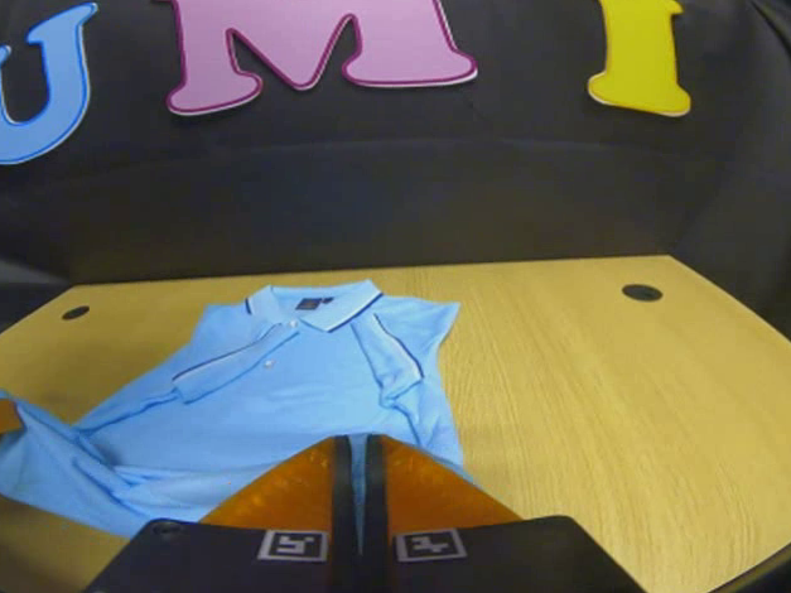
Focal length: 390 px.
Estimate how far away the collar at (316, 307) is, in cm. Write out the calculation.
True span ~ 16.5 cm
Endpoints: (249, 312), (370, 304)
Span in the image = sqrt((370 - 249)**2 + (312 - 304)**2) = 121 px
Distance = focal length * true span / span in the image = 390 * 16.5 / 121 = 53.2 cm
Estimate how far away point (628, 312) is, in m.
0.393
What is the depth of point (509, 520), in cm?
7.7
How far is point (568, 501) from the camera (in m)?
0.194
